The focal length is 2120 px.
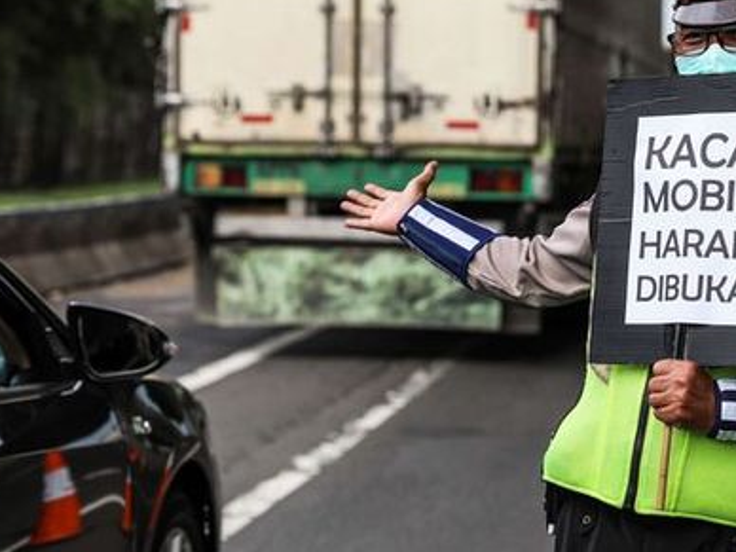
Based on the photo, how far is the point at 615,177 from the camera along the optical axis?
3334 mm

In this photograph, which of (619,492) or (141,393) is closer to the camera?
(619,492)

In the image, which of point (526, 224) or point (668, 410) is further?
point (526, 224)

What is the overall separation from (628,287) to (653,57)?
19223 millimetres

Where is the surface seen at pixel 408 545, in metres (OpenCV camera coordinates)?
(0.15, 0.99, 7.81)

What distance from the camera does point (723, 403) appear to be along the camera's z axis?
3.13 metres

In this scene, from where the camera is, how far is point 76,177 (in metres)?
53.0

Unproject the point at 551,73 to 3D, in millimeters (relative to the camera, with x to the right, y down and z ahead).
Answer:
(1071, -1187, 12376)

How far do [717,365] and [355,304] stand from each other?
9802mm

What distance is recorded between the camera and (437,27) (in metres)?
12.5

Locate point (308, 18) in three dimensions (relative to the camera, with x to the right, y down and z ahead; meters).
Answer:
(-0.36, -1.55, 12.72)

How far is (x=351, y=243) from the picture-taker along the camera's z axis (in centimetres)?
1294

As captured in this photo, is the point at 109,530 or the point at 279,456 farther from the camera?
the point at 279,456

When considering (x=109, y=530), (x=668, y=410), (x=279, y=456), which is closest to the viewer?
(x=668, y=410)

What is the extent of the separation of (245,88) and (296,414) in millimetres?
2610

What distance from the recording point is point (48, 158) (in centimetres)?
5080

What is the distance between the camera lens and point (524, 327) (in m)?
12.7

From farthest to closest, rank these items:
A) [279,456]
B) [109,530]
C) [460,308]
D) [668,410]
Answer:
[460,308]
[279,456]
[109,530]
[668,410]

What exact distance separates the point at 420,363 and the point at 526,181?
63.6 inches

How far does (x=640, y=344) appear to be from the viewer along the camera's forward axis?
324 centimetres

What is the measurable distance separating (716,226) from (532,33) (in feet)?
30.2

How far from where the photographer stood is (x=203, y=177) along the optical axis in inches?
515

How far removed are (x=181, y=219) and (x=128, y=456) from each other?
17.9m
